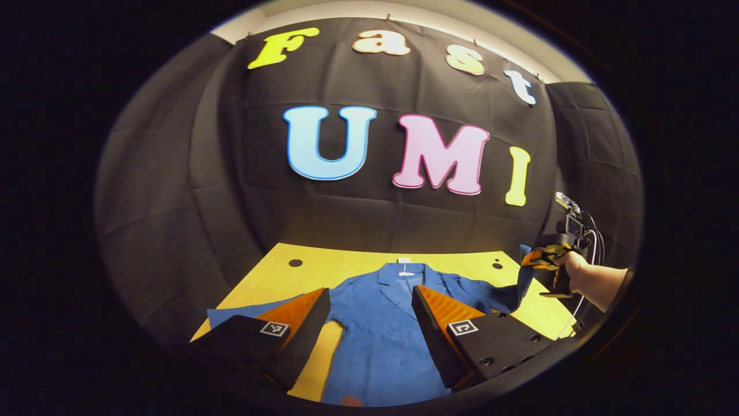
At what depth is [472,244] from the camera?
0.769m

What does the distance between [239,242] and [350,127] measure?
70.7 centimetres

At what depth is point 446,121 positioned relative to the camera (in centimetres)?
57.8

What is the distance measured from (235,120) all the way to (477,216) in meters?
1.137

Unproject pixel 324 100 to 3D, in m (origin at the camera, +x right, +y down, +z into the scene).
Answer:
(-0.157, -0.460, 0.538)

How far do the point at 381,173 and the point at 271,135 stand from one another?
452mm

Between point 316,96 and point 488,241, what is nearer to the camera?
point 316,96

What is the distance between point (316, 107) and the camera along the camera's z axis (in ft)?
1.787

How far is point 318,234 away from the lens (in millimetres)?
731

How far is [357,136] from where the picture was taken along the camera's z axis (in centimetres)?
59.5

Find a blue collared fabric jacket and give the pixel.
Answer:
[387,323]

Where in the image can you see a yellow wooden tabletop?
(335,267)

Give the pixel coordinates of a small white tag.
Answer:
[403, 273]

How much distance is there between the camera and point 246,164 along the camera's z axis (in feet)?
1.965

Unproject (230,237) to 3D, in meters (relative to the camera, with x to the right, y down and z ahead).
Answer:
(-0.595, 0.124, 0.631)

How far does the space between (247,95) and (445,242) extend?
112.5 centimetres

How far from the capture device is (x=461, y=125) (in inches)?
22.94

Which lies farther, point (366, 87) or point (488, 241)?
point (488, 241)

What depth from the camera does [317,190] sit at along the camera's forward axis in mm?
659
